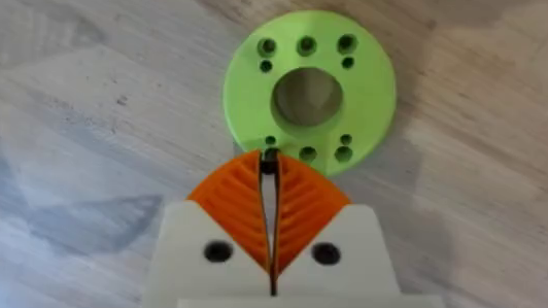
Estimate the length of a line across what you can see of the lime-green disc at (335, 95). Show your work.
Real size: about 8.6 cm
Opposite edges: (231, 63), (393, 113)
Size in the image = sqrt((393 - 231)^2 + (113 - 63)^2) = 170 px
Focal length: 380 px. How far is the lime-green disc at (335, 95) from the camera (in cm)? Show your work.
Depth = focal length * real size / size in the image = 380 * 8.6 / 170 = 19.2 cm
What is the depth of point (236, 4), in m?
0.198
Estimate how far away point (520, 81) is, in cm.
19.5
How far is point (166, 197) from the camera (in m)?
0.256
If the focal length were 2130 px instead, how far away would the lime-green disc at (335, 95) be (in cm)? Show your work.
Depth = focal length * real size / size in the image = 2130 * 8.6 / 170 = 107.8 cm
